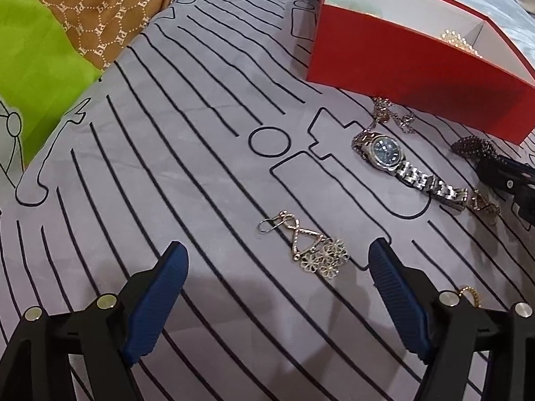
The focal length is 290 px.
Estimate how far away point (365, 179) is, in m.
0.167
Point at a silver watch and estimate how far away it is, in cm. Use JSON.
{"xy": [406, 166], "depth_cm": 17.4}
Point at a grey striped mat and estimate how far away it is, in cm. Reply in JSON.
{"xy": [184, 152], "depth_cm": 16.0}
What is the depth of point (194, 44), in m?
0.226
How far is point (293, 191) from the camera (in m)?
0.155
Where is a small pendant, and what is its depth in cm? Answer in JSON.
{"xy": [482, 203], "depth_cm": 16.5}
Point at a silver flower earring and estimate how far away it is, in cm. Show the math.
Pixel: (313, 247)
Edges: (293, 260), (310, 229)
Size in pixels = √((310 − 293)² + (260 − 229)²) = 35 px
Actual size ≈ 1.8 cm
Depth = focal length × actual size / size in pixels = 290 × 1.8 / 35 = 14.9 cm
